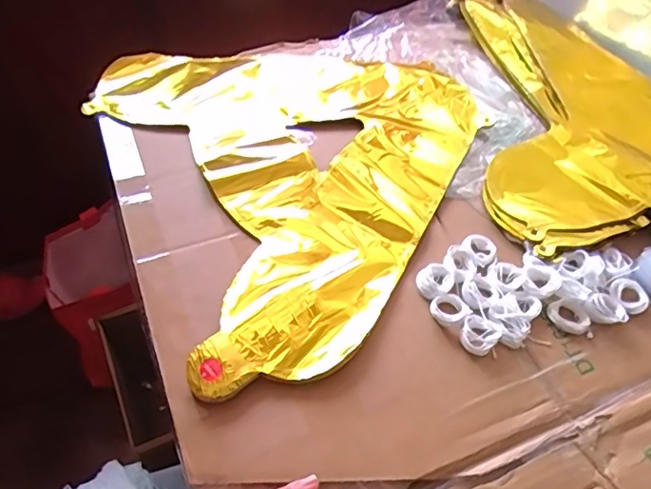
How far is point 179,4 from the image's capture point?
0.996 metres

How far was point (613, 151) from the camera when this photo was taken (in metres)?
0.540

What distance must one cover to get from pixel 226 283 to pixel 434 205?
0.643ft

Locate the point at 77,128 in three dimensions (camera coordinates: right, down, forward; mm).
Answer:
(-480, -224, 1063)

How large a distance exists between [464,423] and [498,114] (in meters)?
0.333

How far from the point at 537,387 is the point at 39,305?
1146 millimetres

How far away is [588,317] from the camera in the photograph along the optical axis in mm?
422

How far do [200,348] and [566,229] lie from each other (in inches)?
12.38

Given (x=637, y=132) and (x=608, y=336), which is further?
(x=637, y=132)

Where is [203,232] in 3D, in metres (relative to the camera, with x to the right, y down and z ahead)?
(-0.101, -0.010, 0.458)

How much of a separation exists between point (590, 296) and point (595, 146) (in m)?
0.189

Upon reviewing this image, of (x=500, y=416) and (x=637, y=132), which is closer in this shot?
(x=500, y=416)

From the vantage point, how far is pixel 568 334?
16.46 inches

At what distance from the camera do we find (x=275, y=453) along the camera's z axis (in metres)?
0.352

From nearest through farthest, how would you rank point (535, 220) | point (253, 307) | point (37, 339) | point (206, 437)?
point (206, 437)
point (253, 307)
point (535, 220)
point (37, 339)

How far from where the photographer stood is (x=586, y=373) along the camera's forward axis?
400 millimetres

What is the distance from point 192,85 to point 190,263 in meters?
0.229

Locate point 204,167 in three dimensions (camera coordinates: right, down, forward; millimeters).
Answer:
(-108, -68, 491)

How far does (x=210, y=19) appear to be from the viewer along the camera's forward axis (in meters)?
1.059

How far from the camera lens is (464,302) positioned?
1.372 ft

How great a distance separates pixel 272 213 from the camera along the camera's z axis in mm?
466

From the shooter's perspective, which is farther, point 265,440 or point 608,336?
point 608,336

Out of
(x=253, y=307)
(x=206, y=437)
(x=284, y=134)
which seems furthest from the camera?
(x=284, y=134)
